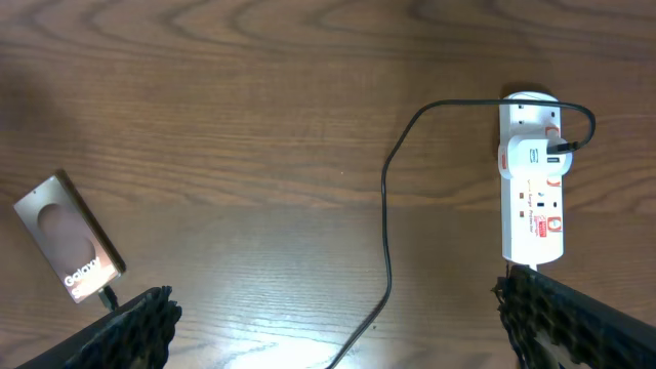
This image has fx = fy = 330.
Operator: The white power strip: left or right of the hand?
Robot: right
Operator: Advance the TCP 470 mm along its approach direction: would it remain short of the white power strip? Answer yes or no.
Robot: no
